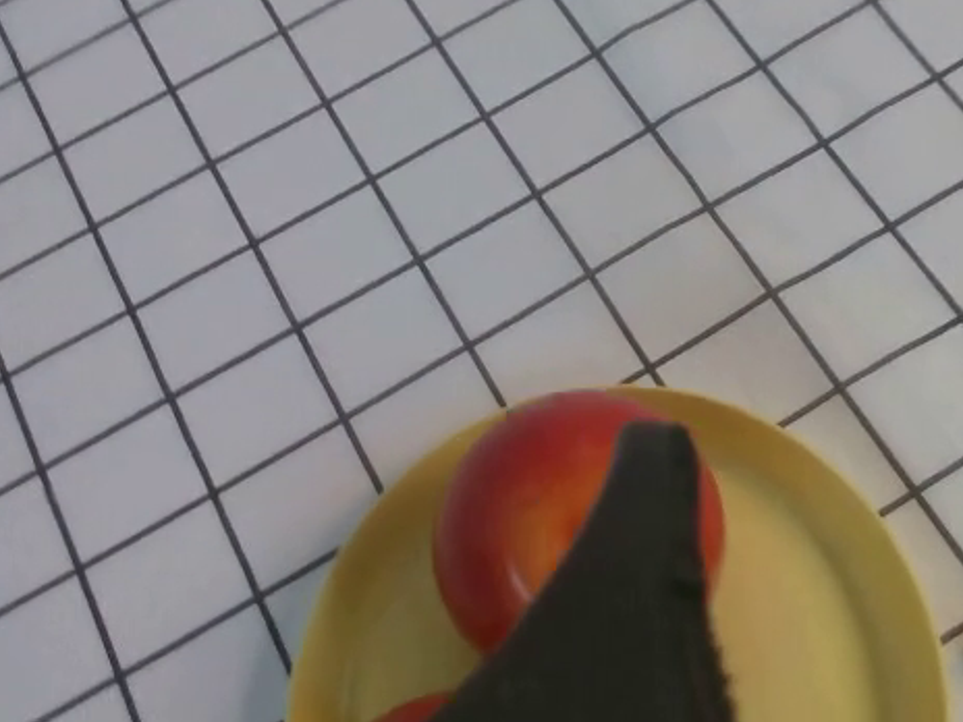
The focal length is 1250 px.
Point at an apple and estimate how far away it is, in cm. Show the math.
Location: (532, 490)
Edge pixels: (444, 604), (596, 391)
Size in the image = √((596 - 444)² + (604 - 391)²) = 262 px
True size ≈ 7.1 cm
Distance = focal length · true size / size in the image = 1250 · 7.1 / 262 = 33.9 cm
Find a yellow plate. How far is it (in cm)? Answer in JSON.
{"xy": [833, 615], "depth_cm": 38.0}
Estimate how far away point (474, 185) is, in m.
0.469
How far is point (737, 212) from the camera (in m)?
0.448
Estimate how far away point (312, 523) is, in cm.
42.0
